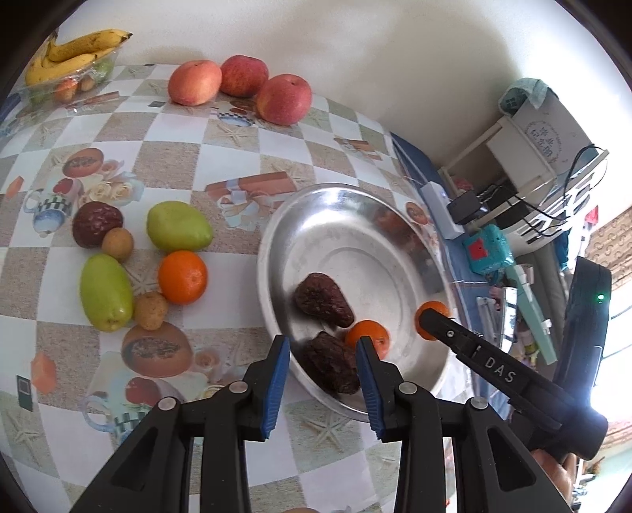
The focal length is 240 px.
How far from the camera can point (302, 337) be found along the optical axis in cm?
19.1

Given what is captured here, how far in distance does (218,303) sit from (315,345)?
0.08m

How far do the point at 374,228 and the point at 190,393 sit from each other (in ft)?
0.83

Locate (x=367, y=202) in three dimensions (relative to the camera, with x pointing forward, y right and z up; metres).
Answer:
(0.263, 0.054, 0.085)

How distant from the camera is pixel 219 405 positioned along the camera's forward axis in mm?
64

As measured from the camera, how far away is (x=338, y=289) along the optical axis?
0.637ft

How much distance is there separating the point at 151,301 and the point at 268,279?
8.0 cm

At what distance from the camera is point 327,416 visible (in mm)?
175

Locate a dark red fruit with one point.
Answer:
(97, 224)

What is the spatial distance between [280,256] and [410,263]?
0.17m

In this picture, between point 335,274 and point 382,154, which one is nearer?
point 335,274

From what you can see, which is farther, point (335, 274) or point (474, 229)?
point (474, 229)

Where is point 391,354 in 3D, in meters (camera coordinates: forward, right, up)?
(0.233, 0.074, -0.079)

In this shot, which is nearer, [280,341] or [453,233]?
[280,341]

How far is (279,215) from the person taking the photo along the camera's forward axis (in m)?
0.18

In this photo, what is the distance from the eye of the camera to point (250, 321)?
0.18 metres

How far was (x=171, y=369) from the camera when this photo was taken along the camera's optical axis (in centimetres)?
13.4

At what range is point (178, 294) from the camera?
135mm
